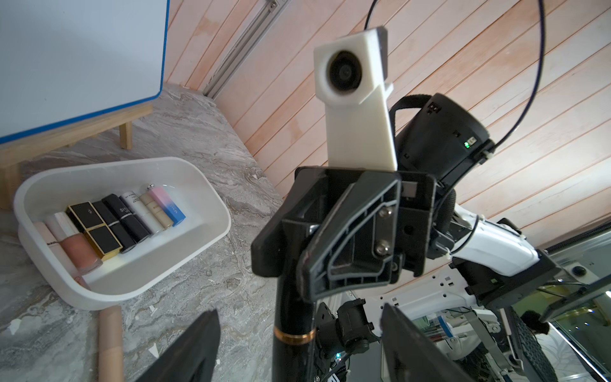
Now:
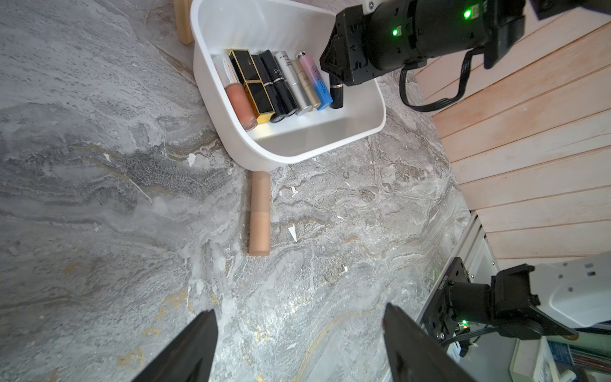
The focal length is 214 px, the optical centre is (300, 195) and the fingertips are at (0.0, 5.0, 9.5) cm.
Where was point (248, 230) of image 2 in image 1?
[96, 374]
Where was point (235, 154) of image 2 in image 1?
[73, 302]
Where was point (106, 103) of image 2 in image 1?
out of view
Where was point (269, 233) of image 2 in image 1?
[123, 365]
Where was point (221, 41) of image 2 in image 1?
[56, 204]
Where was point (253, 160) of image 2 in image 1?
[93, 304]
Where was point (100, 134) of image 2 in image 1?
out of view
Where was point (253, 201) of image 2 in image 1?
[101, 341]
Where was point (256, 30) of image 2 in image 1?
[100, 181]
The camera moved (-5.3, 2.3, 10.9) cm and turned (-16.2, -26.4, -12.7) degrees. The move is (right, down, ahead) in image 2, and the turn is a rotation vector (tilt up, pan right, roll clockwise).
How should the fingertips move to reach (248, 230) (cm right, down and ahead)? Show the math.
Same point in image 1: (96, 374)
Lens distortion: small
Without the rotation = (96, 374) rotated by (16.2, 26.4, 12.7) degrees = (231, 239)
Shift in x = 231 − 248 = -17 px
Pixels from centre = 231 − 300 = -69 px
Depth = (focal length × move right − pixels from centre × move ahead) / shift = (214 × (-5.3) − (-69) × 10.9) / (-17) = (-1134.2 − (-752.1)) / (-17) = -382.1 / (-17) = 22.5 cm
Right of the camera ≈ -5.5 cm
Down from the camera ≈ 3.4 cm
Offset = (right, down, depth) − fingertips = (-5.5, 3.4, 22.5) − (0.0, 5.0, 9.5) = (-5.5, -1.6, 13.0) cm
If I closed now, would that point be between the fingertips? no
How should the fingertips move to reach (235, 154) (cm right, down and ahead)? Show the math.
Same point in image 1: (73, 302)
Lens distortion: small, but non-square pixels can throw off triangulation
Depth by eye ≈ 20.6 cm
Right of the camera ≈ -6.2 cm
Down from the camera ≈ -3.7 cm
Offset = (right, down, depth) − fingertips = (-6.2, -3.7, 20.6) − (0.0, 5.0, 9.5) = (-6.2, -8.7, 11.1) cm
If I closed now, would that point be between the fingertips? no
